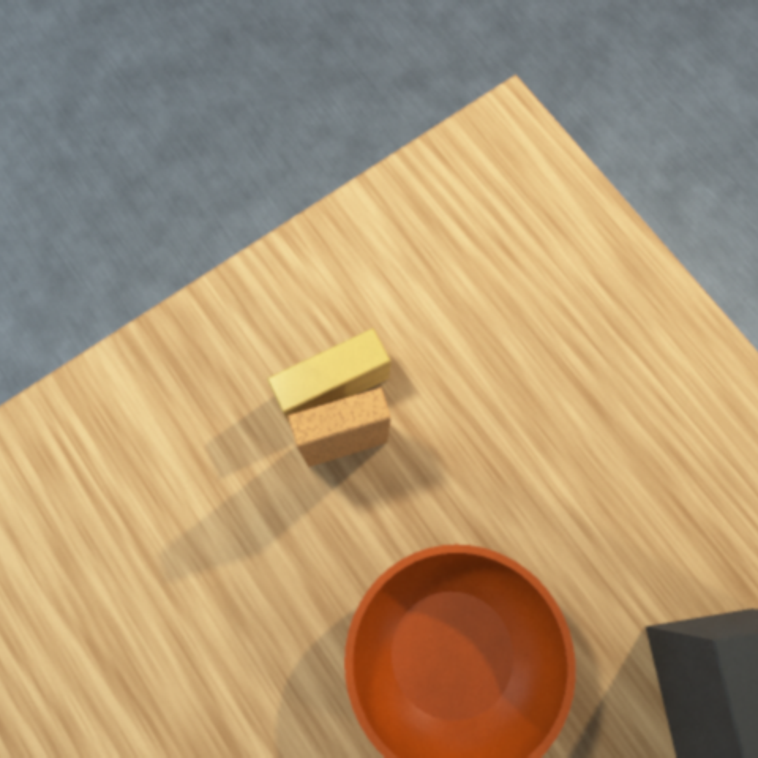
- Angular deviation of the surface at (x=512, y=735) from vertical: 35 degrees
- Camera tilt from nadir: 14 degrees
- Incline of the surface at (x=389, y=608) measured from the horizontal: 45 degrees
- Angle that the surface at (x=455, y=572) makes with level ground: 47 degrees
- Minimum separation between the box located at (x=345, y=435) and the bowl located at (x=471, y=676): 5.2 cm
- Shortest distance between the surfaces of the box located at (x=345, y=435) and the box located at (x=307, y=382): 0.9 cm
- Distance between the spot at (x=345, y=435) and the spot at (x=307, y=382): 3.9 cm
